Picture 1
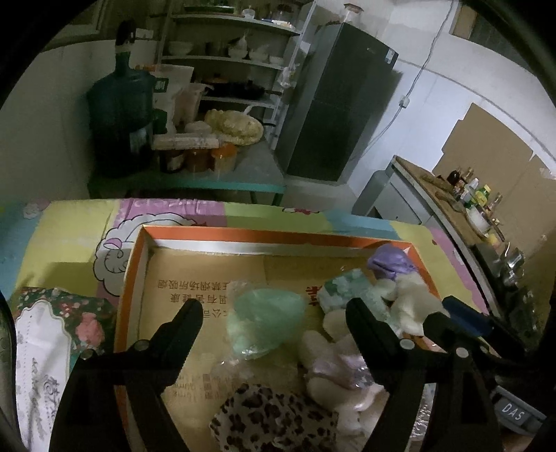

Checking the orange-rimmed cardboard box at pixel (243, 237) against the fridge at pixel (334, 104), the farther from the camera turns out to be the fridge.
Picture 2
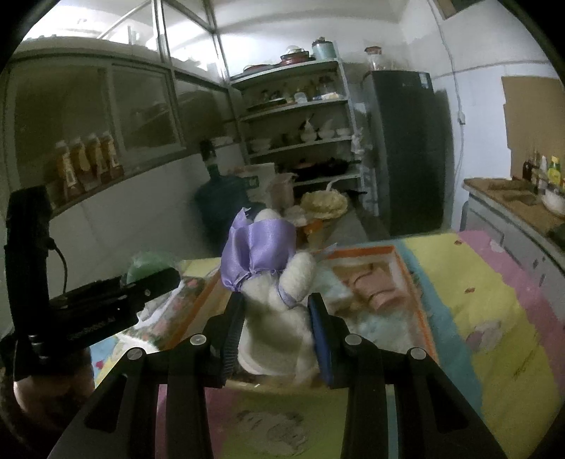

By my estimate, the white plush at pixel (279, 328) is 10.5 centimetres from the camera.
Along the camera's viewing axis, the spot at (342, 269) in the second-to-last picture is 21.3 centimetres out.
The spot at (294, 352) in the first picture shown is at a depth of 14.5 centimetres.
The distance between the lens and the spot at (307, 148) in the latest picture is 195.1 centimetres.
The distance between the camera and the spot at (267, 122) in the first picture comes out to 165.5 centimetres.
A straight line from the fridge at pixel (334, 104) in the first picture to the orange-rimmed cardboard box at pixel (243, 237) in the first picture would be 169.1 centimetres long.
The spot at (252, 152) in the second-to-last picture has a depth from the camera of 93.4 centimetres.
